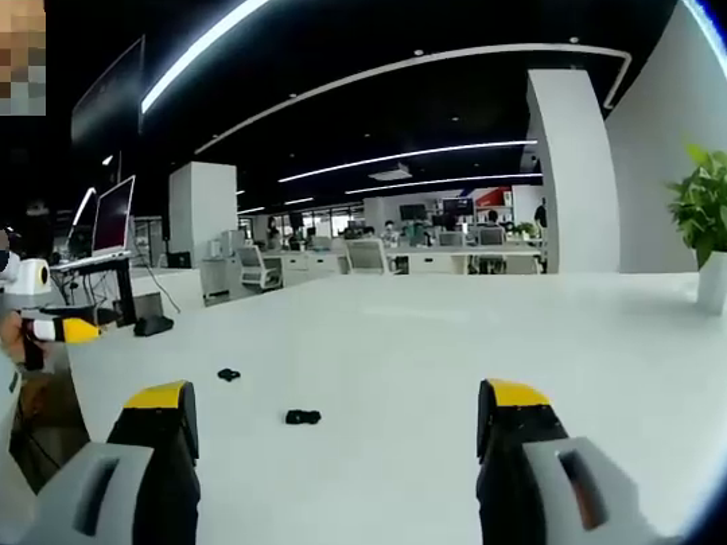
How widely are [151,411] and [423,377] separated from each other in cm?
31.2

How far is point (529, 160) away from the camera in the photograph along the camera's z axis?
4.50m

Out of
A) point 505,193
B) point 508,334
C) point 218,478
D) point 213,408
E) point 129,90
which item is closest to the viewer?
point 218,478

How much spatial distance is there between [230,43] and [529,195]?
16.778 ft

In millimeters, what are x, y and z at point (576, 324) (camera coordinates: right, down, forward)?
(403, 100, 414)

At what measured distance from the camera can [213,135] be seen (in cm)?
366.2

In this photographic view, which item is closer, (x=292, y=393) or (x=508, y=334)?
(x=292, y=393)

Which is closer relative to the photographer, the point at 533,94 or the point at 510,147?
the point at 533,94

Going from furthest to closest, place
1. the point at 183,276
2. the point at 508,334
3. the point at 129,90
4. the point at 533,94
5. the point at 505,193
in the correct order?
the point at 505,193
the point at 533,94
the point at 183,276
the point at 129,90
the point at 508,334

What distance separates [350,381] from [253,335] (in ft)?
0.88

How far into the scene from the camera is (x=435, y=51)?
2.16 m

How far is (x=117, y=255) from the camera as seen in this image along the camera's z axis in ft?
1.96

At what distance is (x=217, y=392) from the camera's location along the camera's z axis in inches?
11.45

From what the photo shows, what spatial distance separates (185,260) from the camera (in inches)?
169.29

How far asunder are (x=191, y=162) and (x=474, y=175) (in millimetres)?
5283

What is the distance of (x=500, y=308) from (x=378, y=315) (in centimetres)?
28.1

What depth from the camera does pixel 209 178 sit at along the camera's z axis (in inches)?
175.51

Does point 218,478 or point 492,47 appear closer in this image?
point 218,478

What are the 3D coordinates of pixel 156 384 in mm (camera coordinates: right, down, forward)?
(-275, 156, 287)

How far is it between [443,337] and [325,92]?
11.918 ft

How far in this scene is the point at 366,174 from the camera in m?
5.01

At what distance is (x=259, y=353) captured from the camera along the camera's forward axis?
425 millimetres

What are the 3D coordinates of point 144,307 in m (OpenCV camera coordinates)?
(-1.578, 0.272, 1.603)
